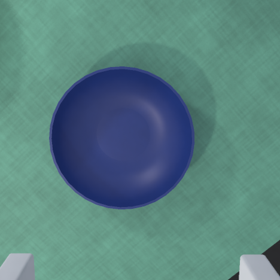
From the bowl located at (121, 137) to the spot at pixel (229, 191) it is 0.163 meters.
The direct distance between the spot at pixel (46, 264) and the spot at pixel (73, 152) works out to 0.177 meters.
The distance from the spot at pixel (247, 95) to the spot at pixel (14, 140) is 0.311 meters.
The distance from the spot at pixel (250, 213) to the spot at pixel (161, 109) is 0.190 meters.
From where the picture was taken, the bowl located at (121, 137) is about 0.448 meters away.
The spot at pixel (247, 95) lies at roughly 0.441 meters from the camera.
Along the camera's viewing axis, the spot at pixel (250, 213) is 0.471 meters out.
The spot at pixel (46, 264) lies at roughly 0.489 meters from the camera.
